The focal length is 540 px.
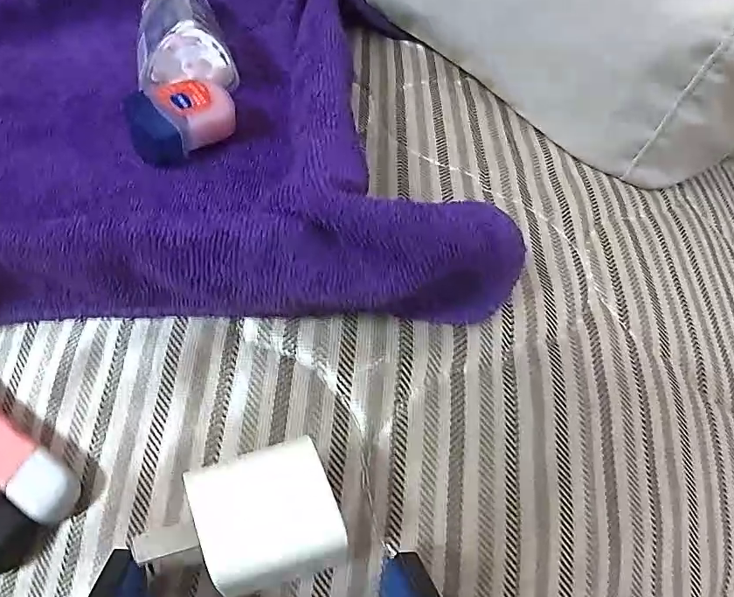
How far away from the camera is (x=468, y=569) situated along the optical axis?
0.116 metres

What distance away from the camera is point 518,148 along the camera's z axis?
0.711 feet

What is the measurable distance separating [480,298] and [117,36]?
0.735ft

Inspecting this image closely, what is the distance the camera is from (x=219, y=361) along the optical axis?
0.140 meters

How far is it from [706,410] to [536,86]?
0.140 meters

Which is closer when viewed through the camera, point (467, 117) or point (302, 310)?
point (302, 310)

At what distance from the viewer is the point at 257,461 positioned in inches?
4.00

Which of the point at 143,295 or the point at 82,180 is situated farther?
the point at 82,180

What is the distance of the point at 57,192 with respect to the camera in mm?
167

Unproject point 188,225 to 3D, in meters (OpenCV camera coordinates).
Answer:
(-0.040, -0.018, 0.118)

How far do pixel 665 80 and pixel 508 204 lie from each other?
3.25 inches

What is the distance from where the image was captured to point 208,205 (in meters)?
0.167

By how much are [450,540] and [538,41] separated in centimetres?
18.5

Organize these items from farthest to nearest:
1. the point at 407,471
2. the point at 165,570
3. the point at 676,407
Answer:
the point at 676,407
the point at 407,471
the point at 165,570

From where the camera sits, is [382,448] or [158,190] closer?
[382,448]

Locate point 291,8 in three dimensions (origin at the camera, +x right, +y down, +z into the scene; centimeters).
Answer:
(-2.7, -13.6, 22.2)

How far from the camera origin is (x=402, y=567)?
100mm

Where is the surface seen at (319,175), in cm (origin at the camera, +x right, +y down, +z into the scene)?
(-1.1, -3.1, 13.2)

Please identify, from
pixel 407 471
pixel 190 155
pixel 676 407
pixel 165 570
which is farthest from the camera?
pixel 190 155

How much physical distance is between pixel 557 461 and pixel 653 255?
105 millimetres

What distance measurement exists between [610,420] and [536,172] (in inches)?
4.14

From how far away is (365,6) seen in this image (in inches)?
9.60

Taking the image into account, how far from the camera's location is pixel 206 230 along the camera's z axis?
118mm
